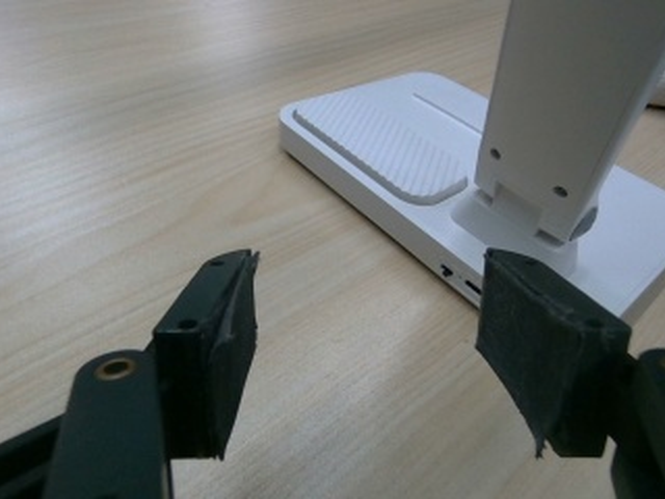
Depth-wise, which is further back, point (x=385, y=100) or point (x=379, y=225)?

point (x=385, y=100)

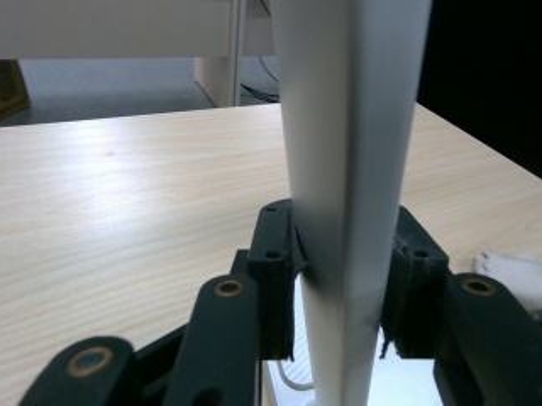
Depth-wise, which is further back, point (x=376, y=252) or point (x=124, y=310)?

point (x=124, y=310)

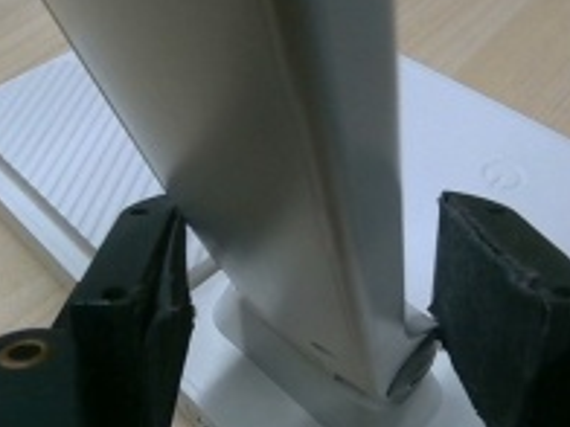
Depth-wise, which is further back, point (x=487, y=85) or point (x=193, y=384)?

point (x=487, y=85)

